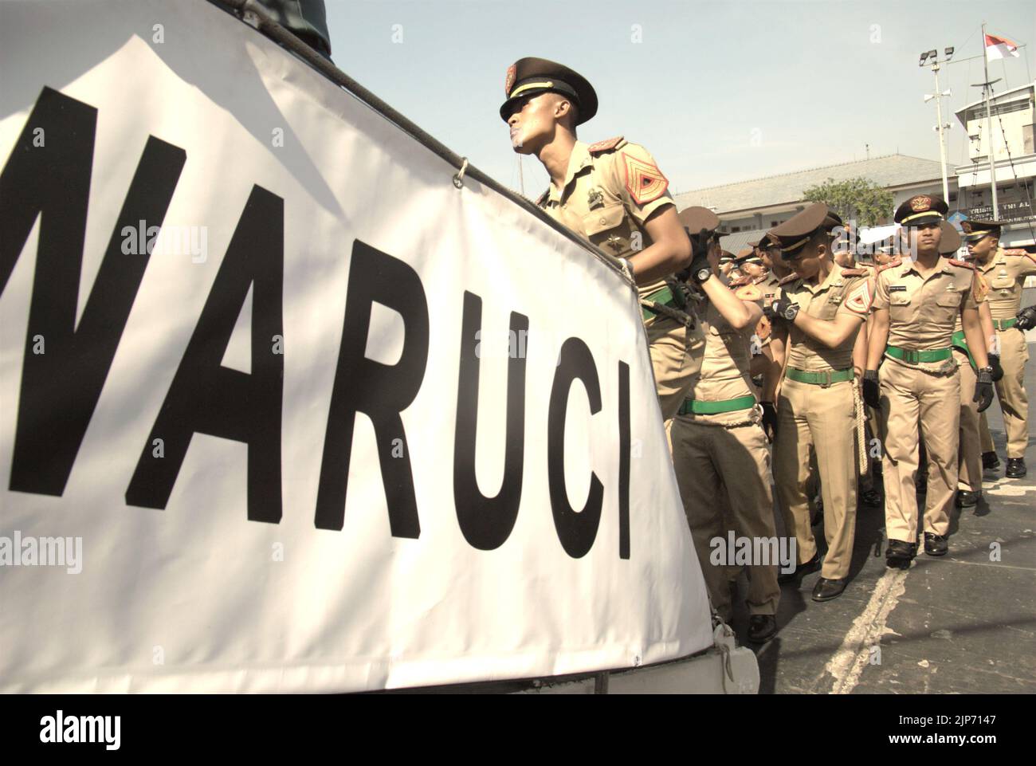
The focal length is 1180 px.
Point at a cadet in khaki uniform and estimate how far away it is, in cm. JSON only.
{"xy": [726, 448], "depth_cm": 465.4}
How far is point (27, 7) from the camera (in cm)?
220.3
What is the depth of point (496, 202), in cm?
272.4
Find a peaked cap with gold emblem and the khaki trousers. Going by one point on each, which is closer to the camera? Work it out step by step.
Peaked cap with gold emblem: at (547, 83), depth ≈ 392.7 cm
Khaki trousers: at (726, 504), depth ≈ 484.8 cm
Comparison: 392.7 < 484.8
Answer: peaked cap with gold emblem
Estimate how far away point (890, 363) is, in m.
5.772
